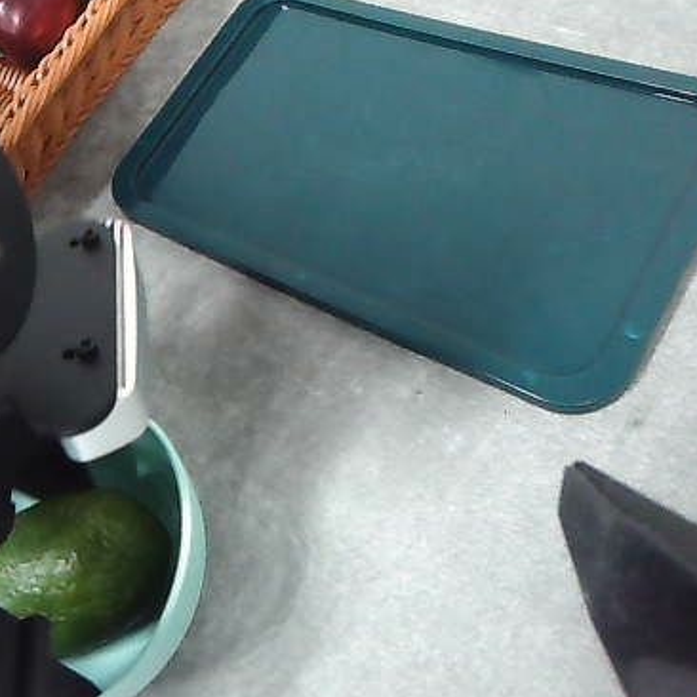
From the current fingertip position, the wicker basket at pixel (96, 40) is reached by moving 78mm to the left, 28mm up and 365mm forward.
To line the gripper up with the pale teal bowl at pixel (189, 539), it should move 18mm to the left and 107mm down.
To face the dark green avocado at pixel (73, 570) head-on, the hand should translate 59mm to the left and 127mm down.
